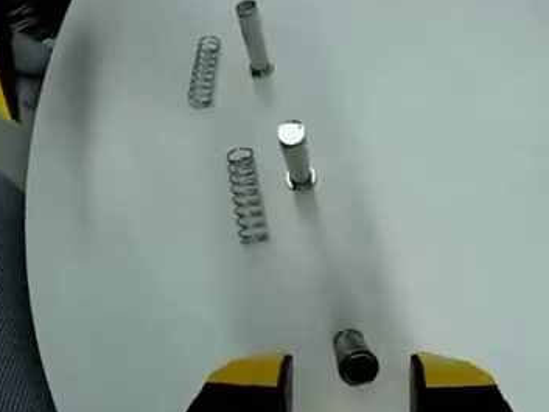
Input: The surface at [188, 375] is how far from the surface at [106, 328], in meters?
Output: about 0.063 meters
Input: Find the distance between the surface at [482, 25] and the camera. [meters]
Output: about 0.204 meters
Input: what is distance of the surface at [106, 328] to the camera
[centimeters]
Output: about 18.1 centimeters
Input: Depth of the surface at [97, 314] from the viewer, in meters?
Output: about 0.184 meters
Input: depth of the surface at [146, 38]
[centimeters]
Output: about 23.9 centimeters
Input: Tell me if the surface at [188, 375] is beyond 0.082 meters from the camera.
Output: yep
